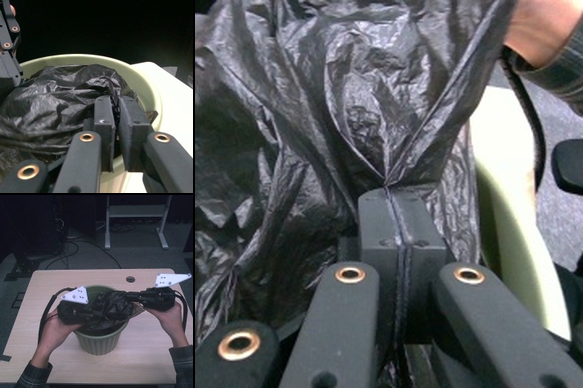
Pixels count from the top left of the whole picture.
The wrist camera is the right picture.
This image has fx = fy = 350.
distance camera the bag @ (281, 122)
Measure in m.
roughly 0.123 m
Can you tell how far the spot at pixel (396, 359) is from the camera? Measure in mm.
roughly 87 mm
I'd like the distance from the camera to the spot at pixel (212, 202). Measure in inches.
roughly 5.0 in
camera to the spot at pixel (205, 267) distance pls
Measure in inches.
roughly 4.7 in
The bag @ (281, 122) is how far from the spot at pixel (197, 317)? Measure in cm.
roughly 7.2 cm
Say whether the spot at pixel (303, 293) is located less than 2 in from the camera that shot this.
no
